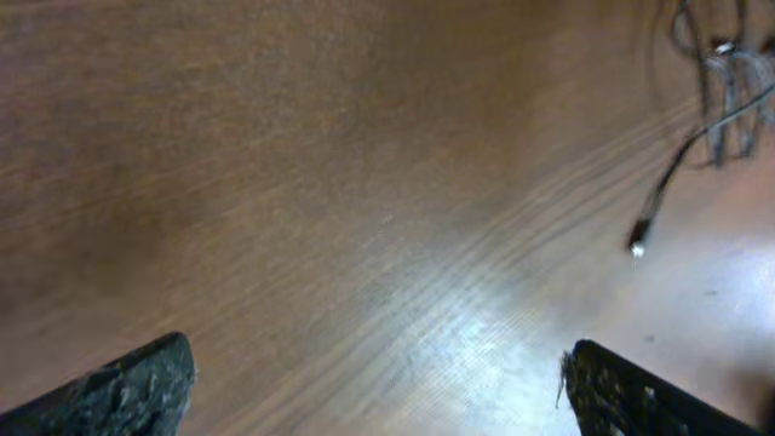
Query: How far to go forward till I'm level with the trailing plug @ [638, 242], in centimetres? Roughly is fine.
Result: 17
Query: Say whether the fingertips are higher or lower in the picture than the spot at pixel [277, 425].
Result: higher
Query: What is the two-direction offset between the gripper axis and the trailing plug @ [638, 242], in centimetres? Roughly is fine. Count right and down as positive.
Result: 18, 6
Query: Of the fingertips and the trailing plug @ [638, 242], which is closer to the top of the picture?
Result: the trailing plug @ [638, 242]
